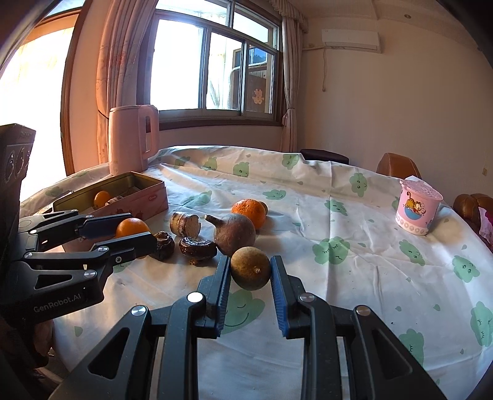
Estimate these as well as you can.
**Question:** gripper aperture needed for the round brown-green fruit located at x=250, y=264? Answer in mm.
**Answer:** ~23 millimeters

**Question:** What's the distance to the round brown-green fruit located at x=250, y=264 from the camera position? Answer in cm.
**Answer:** ~10.6 centimeters

